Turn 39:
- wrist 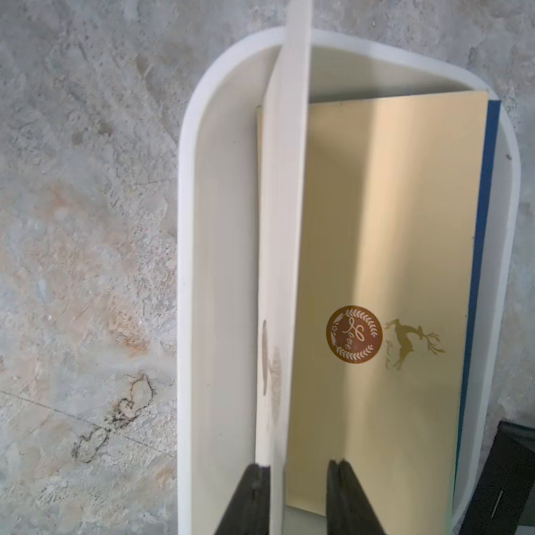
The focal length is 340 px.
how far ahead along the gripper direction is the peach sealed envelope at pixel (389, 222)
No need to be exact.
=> 0.08 metres
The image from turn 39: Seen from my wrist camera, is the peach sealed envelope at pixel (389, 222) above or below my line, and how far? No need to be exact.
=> 0.05 metres up
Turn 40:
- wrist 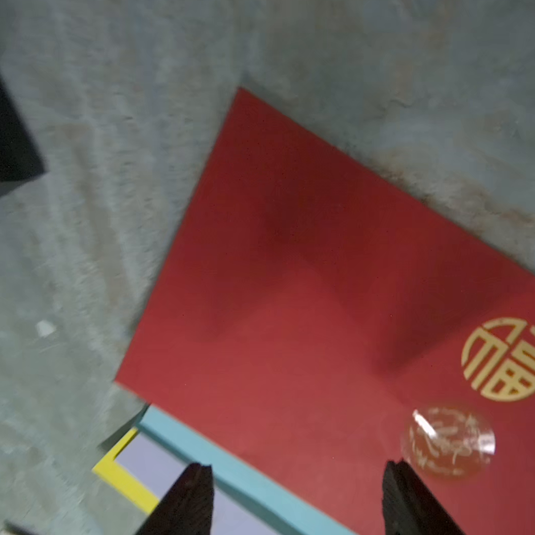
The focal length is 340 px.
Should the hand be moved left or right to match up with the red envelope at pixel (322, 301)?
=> right
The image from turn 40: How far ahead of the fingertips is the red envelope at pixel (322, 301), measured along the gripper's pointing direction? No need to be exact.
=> 0.05 metres
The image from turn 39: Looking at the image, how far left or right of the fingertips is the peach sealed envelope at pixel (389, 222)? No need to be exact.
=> 0.04 metres to the right
